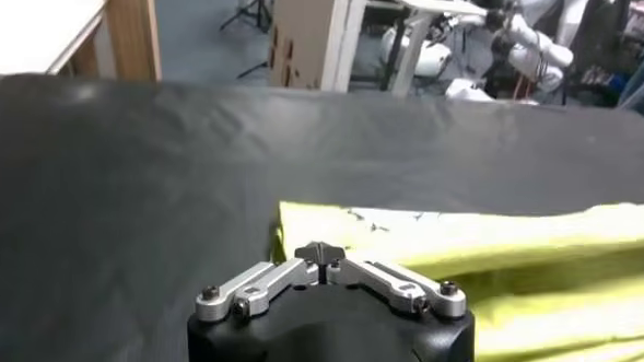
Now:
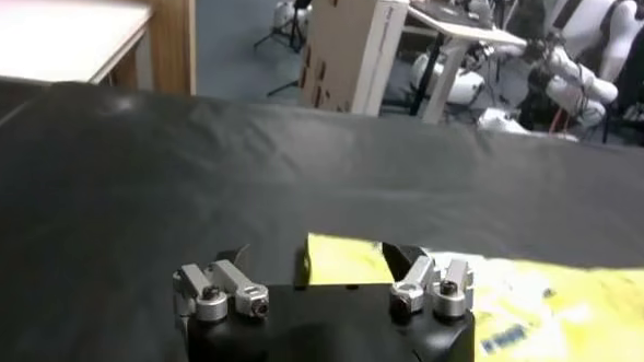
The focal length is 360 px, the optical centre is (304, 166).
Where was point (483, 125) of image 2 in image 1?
[451, 95]
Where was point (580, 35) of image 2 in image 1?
[537, 2]
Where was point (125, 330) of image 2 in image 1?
[102, 310]
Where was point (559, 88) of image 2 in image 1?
[520, 55]
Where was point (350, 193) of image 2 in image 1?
[317, 166]
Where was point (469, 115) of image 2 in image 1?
[438, 87]
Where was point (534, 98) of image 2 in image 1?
[498, 67]
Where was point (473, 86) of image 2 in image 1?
[441, 58]
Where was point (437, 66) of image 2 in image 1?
[405, 39]
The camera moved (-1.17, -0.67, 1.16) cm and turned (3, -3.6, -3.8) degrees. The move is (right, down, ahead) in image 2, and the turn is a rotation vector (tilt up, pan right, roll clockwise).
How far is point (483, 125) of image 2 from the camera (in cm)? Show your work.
Match in image 1: (451, 95)
Lens distortion: small
Without the rotation = (451, 95) rotated by (-3, 3.6, 3.8) degrees = (481, 123)
Shift in x = 481 - 483 = -2 px, too small to triangulate
Depth ≈ 219.8 cm
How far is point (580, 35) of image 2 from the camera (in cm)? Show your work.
Match in image 1: (537, 2)
Lens distortion: small
Without the rotation = (537, 2) rotated by (-3, 3.6, 3.8) degrees = (575, 34)
Shift in x = 575 - 580 = -5 px, too small to triangulate
Depth ≈ 172.7 cm
